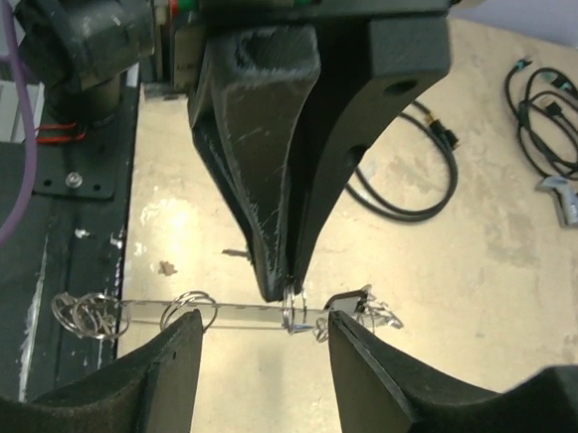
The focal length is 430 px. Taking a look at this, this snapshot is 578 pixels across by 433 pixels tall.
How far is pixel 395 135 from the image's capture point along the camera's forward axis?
53.6 centimetres

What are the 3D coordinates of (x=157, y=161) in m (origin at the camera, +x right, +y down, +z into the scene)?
(-0.129, -0.054, 0.419)

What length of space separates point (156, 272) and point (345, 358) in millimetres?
301

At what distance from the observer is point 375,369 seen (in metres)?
0.083

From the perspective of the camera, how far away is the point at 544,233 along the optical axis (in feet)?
1.839

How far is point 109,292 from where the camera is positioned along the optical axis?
1.176 feet

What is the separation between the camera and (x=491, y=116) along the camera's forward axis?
24.07 inches

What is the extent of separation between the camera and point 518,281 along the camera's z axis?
0.516 meters

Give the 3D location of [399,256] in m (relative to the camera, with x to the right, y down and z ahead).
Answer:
(0.119, 0.044, 0.472)

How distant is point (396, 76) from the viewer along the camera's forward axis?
95 millimetres

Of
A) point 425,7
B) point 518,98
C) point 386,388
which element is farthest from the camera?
point 518,98

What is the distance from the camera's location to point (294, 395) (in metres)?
0.380

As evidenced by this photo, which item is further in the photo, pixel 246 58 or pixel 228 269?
pixel 228 269

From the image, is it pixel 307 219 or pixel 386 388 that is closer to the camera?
pixel 386 388

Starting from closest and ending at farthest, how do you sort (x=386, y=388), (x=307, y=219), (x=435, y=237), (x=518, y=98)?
(x=386, y=388)
(x=307, y=219)
(x=435, y=237)
(x=518, y=98)

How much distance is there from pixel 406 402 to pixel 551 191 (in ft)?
2.064

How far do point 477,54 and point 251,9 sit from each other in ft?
2.188

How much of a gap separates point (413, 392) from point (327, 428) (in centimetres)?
35.2

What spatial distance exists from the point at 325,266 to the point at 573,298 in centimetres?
33.1

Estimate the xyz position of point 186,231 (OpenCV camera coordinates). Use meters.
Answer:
(-0.097, 0.015, 0.403)

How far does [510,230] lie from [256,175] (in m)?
0.504

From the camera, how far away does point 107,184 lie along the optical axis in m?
0.387

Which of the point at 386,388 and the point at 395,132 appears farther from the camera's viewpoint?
the point at 395,132
